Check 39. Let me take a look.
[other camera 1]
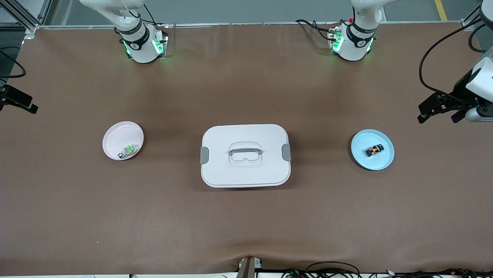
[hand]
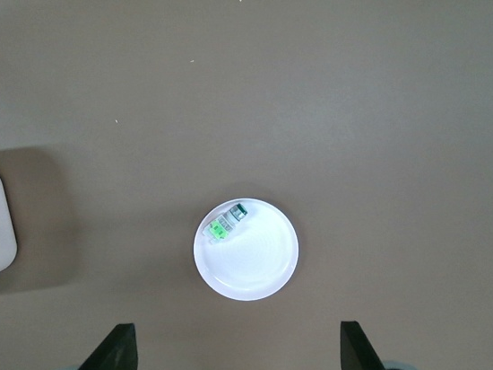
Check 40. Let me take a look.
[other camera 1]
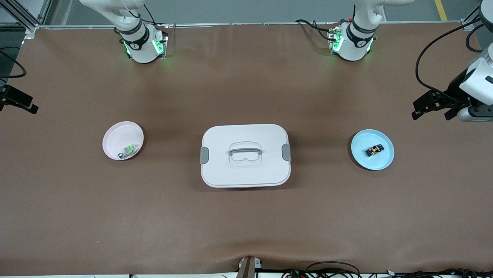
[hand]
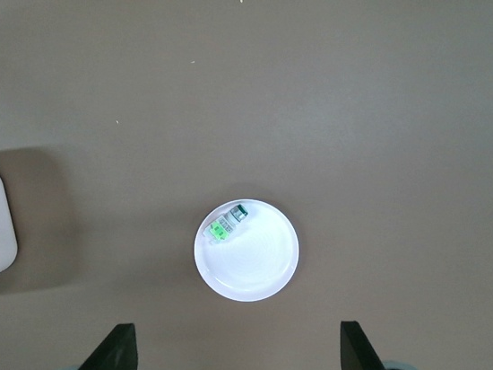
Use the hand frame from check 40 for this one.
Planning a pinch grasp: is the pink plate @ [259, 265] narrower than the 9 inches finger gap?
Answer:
yes
